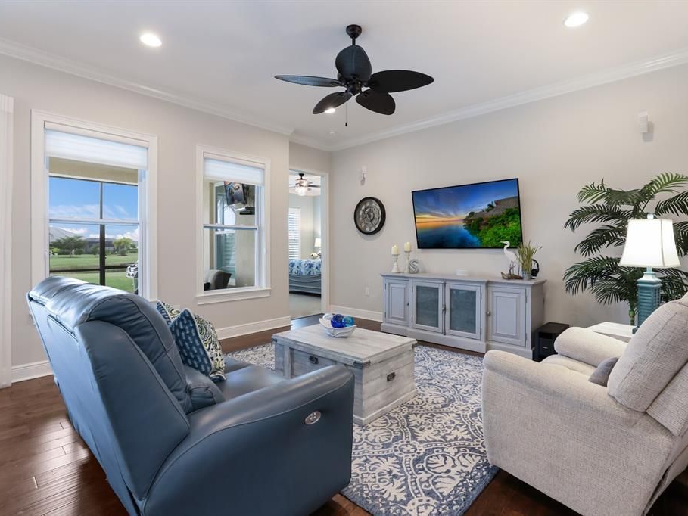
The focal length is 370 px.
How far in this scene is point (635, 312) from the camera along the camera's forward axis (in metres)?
3.14

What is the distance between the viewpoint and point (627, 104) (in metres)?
3.45

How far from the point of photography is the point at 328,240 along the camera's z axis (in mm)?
6258

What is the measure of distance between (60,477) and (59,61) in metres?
3.41

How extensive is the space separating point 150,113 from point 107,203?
3.53ft

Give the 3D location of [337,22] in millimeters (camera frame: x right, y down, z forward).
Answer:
(-42, -1767, 2747)

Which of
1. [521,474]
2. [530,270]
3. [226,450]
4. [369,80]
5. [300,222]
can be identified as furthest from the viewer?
[300,222]

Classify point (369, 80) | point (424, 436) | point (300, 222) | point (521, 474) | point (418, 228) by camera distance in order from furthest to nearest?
point (300, 222), point (418, 228), point (369, 80), point (424, 436), point (521, 474)

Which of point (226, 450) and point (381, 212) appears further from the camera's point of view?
point (381, 212)

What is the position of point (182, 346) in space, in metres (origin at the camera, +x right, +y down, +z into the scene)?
(-0.70, 0.39, 1.62)

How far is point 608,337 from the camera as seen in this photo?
7.75ft

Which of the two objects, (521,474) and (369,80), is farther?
(369,80)

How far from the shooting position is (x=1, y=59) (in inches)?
124

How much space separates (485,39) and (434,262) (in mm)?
2716

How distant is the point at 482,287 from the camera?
3.93m

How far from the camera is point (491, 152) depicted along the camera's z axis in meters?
4.37

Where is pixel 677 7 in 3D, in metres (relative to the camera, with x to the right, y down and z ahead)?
(2.36, -1.77, 2.51)

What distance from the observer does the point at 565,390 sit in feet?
4.67

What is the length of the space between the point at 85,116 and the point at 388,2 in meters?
2.99

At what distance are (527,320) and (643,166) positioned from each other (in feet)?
5.94

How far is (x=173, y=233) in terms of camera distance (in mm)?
4179

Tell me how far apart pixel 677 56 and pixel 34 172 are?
18.8 ft

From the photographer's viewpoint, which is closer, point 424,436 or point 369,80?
point 424,436
